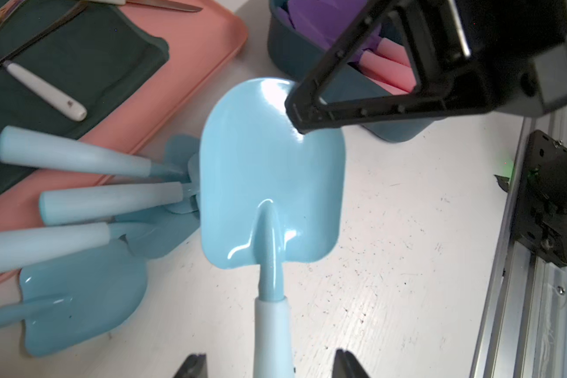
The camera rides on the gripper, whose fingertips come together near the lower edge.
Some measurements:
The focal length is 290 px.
From the fingertips, the distance to the dark blue box at pixel (x=292, y=46) comes to 0.32 metres.
To line the gripper up with the purple shovels at pixel (x=319, y=10), it should move 0.06 metres to the right and 0.12 metres up.
You point straight at the pink tray at pixel (x=210, y=33) after moving 0.08 metres to the left and 0.09 metres up.
Projected onto the approach axis, the distance from the fingertips to the purple shovels at pixel (x=319, y=10) comes to 0.37 metres.
In the pointing direction, the distance still to close between the jaws and the pink tray at pixel (x=210, y=33) is 0.36 metres.
